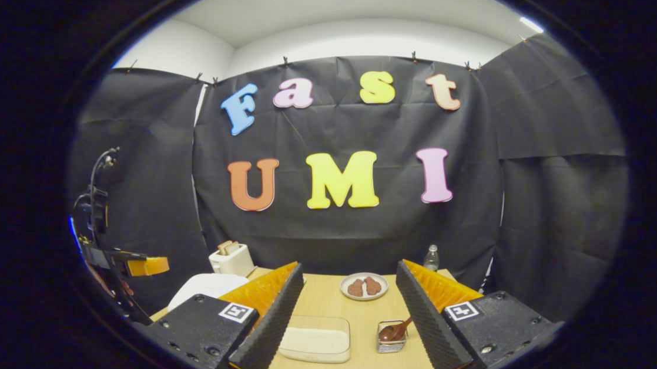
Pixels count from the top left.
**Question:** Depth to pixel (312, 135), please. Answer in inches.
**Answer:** ~37.1 in

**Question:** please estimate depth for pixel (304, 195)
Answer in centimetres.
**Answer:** ~93.5 cm

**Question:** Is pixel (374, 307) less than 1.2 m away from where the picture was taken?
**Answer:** yes

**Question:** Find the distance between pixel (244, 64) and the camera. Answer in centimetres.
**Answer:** ~97.7 cm

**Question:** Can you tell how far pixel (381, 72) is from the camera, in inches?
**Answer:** ~36.2 in

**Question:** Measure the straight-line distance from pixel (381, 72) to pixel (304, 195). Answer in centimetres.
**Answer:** ~93.7 cm

